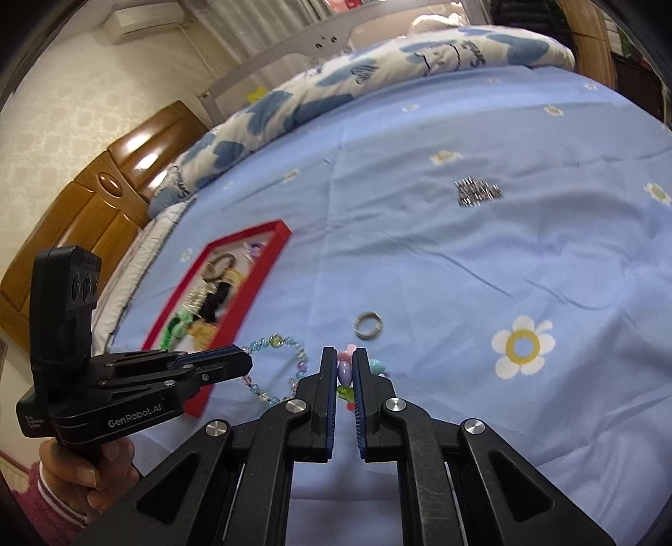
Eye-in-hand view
Query: What's the depth of pixel 471,208 in this frame? Give it in metres. Digits only.
Result: 0.241
Query: pixel 533,430 further from lens than pixel 452,125
True or false?
Result: false
Query: Quick sanity check: pixel 390,187 more than 0.2 m out from the camera? True or false?
Result: true
Query: Estimate how far from the lens pixel 489,361 is. Give it in metres. Digits only.
Result: 0.146
Query: What's the depth to pixel 285,258? Give it in metres. Digits only.
Result: 0.336
Query: So how far away from us is pixel 224,127 in this picture? Give it in metres. Digits only.
Result: 0.866
